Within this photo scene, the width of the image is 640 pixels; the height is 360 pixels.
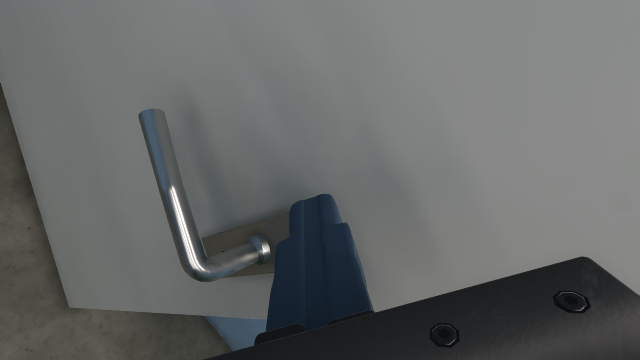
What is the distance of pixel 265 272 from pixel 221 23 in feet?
0.62

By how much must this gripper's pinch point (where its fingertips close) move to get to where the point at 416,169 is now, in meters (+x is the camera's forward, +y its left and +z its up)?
(0.012, -0.049, 0.022)

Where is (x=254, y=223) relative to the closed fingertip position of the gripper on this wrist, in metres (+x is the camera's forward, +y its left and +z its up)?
(0.103, 0.049, -0.017)

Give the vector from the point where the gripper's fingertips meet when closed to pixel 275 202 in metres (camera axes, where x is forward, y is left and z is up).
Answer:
(0.089, 0.031, 0.000)

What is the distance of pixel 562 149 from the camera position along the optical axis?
0.405 feet

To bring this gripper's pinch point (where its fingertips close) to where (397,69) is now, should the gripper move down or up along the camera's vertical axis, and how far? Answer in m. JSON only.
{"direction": "up", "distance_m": 0.070}

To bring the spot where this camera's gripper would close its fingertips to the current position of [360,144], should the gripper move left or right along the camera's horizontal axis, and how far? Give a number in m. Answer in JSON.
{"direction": "right", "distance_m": 0.024}

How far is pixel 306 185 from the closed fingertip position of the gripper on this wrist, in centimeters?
6.6

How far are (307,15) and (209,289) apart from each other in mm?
277

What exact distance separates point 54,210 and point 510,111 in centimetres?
99.5

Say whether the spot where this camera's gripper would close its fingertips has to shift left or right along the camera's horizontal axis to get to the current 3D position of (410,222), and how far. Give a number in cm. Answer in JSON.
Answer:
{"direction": "right", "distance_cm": 4.9}

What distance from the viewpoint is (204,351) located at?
3.864ft

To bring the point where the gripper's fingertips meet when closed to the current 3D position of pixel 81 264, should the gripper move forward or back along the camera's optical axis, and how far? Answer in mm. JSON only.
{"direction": "forward", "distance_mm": 570}

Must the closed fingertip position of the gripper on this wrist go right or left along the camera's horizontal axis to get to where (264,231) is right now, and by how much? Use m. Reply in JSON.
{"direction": "left", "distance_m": 0.040}

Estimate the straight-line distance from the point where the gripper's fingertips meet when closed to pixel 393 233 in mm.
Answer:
52

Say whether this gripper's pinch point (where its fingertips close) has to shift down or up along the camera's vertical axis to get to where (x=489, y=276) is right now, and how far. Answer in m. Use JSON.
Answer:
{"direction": "down", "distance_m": 0.028}

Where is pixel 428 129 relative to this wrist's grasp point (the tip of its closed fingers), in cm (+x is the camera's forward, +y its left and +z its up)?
(0.4, -5.3, 4.0)

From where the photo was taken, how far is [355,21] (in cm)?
17.0

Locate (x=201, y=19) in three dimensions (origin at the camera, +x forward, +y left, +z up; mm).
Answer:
(257, 92, 125)

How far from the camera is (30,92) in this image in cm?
72.1
